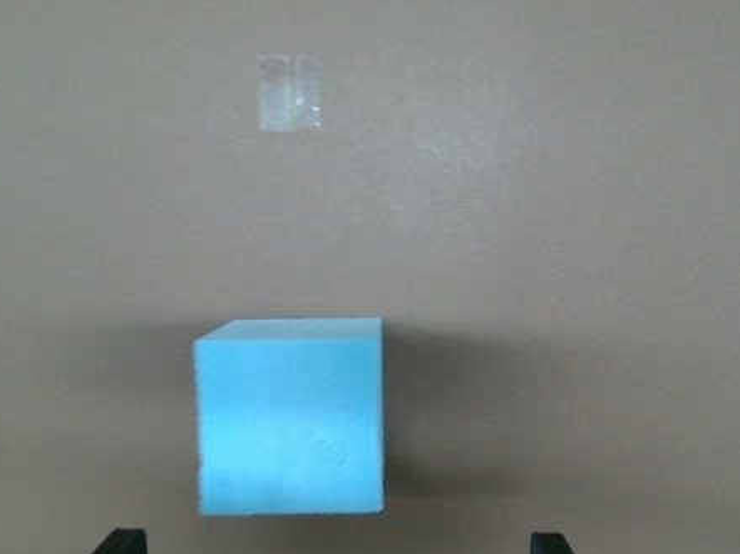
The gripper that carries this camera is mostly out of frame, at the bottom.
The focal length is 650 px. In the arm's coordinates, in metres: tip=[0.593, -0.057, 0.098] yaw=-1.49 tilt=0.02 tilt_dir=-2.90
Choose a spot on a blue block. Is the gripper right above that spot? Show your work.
Blue block: pixel (290, 420)
Going straight down, the gripper lands at: (351, 463)
Offset right in the picture ≈ -0.021 m
Offset up in the picture ≈ 0.016 m
Picture right, in the arm's axes = (cos(yaw), sin(yaw)) = (cos(-1.49), sin(-1.49)) = (0.081, -0.997)
Picture up, in the arm's axes = (-sin(yaw), cos(yaw)) = (0.997, 0.081)
Move = offset right × picture right + offset up × picture up = -0.021 × (0.081, -0.997) + 0.016 × (0.997, 0.081) = (0.014, 0.022) m
Goal = tip + move = (0.593, -0.057) + (0.014, 0.022) = (0.607, -0.035) m
Distance to move = √(0.014² + 0.022²) = 0.026 m
Lined up (within 0.02 m)? 0.026 ≥ 0.02, so no
